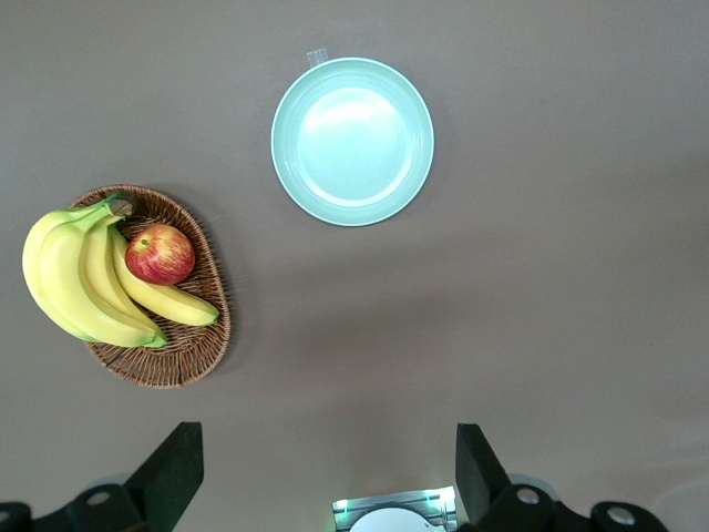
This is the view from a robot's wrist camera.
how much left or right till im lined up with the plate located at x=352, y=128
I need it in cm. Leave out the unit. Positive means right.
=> +0.3
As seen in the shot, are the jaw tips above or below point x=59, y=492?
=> above
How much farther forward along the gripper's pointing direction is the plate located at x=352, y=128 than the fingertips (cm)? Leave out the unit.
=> 38.8
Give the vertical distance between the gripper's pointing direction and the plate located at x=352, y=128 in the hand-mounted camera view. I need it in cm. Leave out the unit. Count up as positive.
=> +20.6
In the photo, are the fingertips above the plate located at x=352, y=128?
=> no
